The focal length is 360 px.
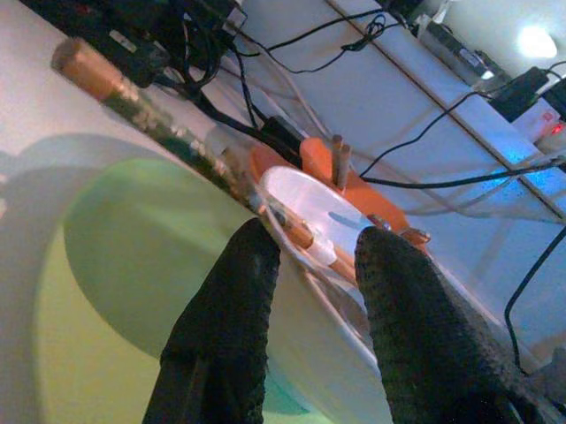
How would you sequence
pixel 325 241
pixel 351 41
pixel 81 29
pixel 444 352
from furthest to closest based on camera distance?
pixel 351 41 > pixel 81 29 > pixel 325 241 > pixel 444 352

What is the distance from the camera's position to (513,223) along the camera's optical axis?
1.657 feet

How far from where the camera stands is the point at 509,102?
21.12 inches

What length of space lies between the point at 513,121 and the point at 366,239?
1.862 feet

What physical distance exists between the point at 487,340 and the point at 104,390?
114 mm

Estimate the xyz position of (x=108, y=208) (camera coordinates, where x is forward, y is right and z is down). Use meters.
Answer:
(0.185, -0.092, -0.003)

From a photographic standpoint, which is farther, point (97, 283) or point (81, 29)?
point (81, 29)

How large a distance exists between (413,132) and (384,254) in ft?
1.553

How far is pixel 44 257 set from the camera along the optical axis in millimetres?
143

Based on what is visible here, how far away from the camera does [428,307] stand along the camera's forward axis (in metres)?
0.064

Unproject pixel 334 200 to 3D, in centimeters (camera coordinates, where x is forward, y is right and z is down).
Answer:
(24.3, 3.3, -1.0)

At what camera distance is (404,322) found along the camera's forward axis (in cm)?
6.5

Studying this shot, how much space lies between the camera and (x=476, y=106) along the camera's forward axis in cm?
48.1

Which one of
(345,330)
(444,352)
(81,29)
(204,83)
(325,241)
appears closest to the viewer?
(444,352)

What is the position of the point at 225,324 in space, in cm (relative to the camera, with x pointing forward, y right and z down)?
(6.3, -1.1, 2.0)

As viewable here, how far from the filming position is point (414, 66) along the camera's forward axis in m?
0.490

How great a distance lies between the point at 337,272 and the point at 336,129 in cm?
44.1

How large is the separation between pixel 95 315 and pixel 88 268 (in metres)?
0.023

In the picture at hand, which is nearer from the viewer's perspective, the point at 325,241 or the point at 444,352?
the point at 444,352

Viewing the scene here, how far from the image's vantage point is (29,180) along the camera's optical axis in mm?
171

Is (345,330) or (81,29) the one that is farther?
(81,29)

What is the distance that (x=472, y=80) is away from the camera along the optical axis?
0.462 m
